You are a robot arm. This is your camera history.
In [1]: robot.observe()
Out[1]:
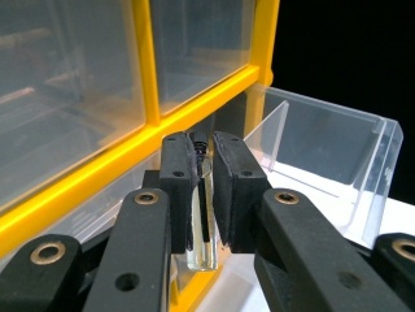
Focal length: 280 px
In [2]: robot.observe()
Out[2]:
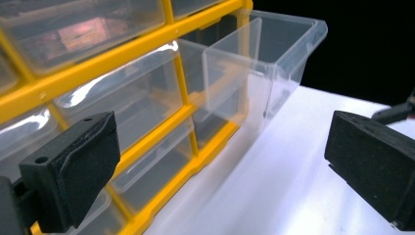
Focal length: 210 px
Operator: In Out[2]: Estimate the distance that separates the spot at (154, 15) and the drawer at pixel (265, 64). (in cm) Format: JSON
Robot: {"answer_cm": 10.4}
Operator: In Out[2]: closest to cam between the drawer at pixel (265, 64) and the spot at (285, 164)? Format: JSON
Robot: {"answer": "drawer at pixel (265, 64)"}
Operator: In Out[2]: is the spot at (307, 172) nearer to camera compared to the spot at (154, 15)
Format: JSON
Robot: {"answer": false}
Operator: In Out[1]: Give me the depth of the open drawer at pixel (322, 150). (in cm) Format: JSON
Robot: {"answer_cm": 23.8}
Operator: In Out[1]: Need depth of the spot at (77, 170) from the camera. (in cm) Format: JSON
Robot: {"answer_cm": 12.0}
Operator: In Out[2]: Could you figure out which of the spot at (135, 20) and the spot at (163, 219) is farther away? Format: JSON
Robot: {"answer": "spot at (163, 219)"}
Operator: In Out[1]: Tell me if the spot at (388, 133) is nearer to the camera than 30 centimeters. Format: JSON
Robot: {"answer": true}
